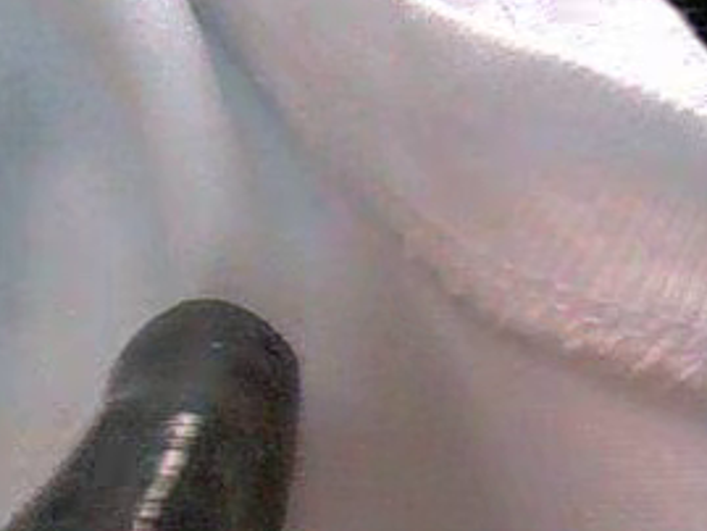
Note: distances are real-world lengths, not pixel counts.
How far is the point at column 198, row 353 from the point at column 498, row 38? 35 millimetres
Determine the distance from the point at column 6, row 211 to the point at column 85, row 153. 10 millimetres
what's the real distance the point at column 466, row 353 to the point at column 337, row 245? 19 millimetres
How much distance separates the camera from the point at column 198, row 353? 89 millimetres
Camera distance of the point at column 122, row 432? 77 millimetres
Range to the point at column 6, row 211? 112 millimetres
